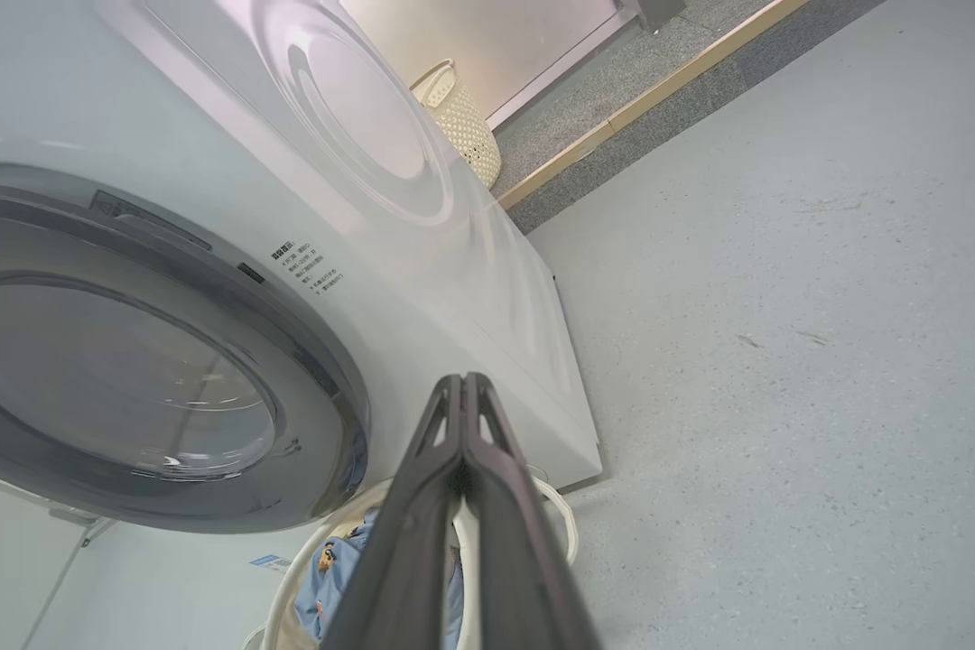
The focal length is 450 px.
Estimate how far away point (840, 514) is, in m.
0.41
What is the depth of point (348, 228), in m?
0.34
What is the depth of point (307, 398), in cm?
38.6
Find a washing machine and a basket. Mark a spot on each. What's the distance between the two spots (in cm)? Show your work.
Washing machine: at (211, 254), depth ≈ 32.6 cm
Basket: at (441, 91), depth ≈ 93.2 cm
Offset across the image ≈ 46.0 cm
Depth offset = 93.2 − 32.6 = 60.6 cm
Total distance = √(offset across the image² + depth offset²) = √(46.0² + 60.6²) = 76.1 cm
